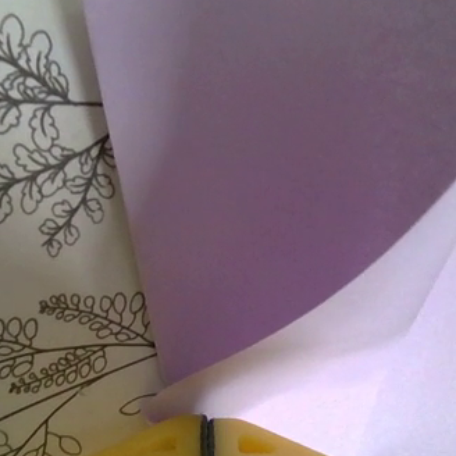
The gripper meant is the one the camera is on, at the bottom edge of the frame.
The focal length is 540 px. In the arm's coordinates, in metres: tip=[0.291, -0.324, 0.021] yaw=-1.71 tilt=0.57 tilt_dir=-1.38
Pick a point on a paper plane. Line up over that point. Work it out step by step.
Paper plane: pixel (331, 191)
Where the gripper would land: (191, 429)
Offset right in the picture ≈ 0.019 m
Offset up in the picture ≈ 0.043 m
Picture right, in the arm's axes = (cos(yaw), sin(yaw)) = (cos(-1.71), sin(-1.71)) = (-0.139, -0.990)
Picture up, in the arm's axes = (-sin(yaw), cos(yaw)) = (0.990, -0.139)
Move = offset right * picture right + offset up * picture up = 0.019 * (-0.139, -0.990) + 0.043 * (0.990, -0.139) = (0.040, -0.025) m
New position = tip + move = (0.291, -0.324) + (0.040, -0.025) = (0.331, -0.349) m
Distance to move = sqrt(0.040^2 + (-0.025)^2) = 0.047 m
Already lined up (within 0.02 m)? 0.047 >= 0.02, so no
